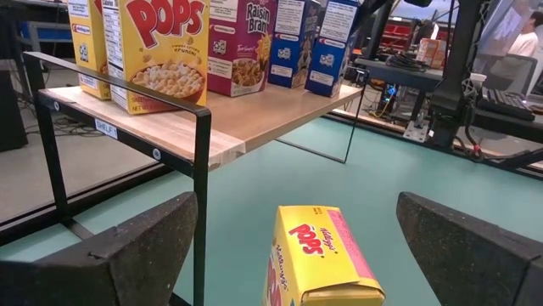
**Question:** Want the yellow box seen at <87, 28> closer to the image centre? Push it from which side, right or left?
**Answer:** Left

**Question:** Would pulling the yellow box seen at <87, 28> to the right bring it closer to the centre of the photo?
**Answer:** Yes

